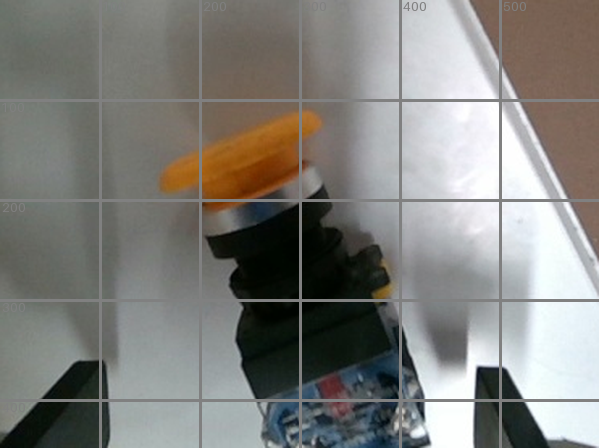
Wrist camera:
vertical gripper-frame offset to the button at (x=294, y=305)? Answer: up: 2.7 centimetres
